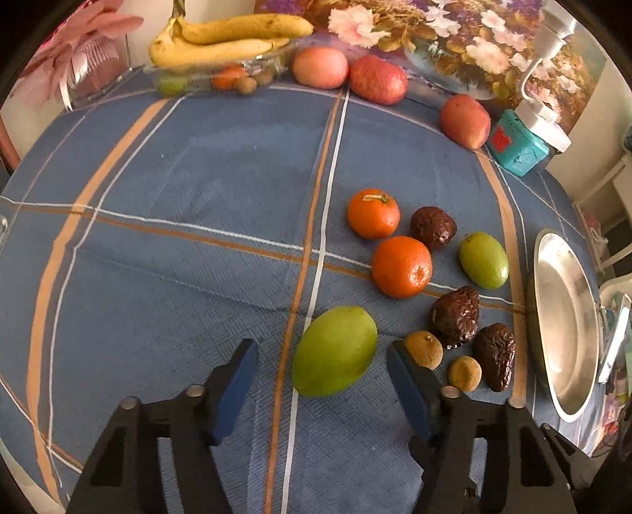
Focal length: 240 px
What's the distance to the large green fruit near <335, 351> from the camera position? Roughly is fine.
Maybe 11 cm.

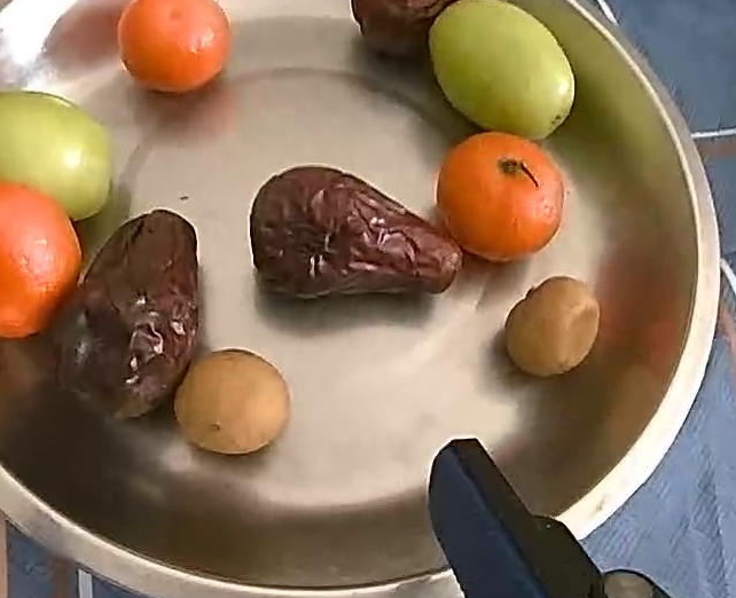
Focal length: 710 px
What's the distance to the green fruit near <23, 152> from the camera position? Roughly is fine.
Maybe 16 cm.

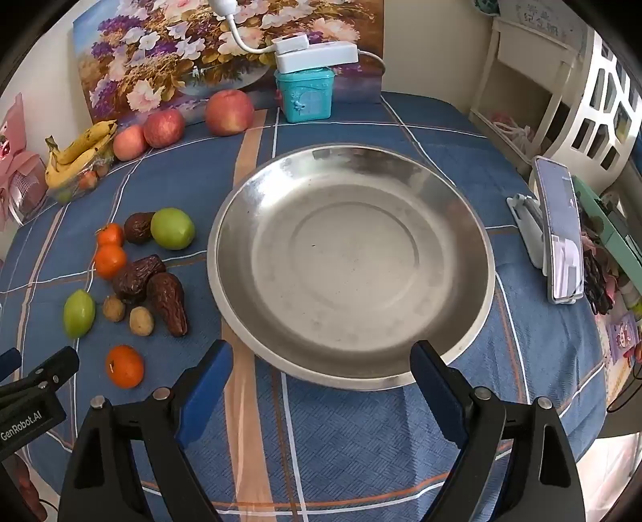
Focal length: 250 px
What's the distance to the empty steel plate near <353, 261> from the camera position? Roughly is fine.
Maybe 20 cm.

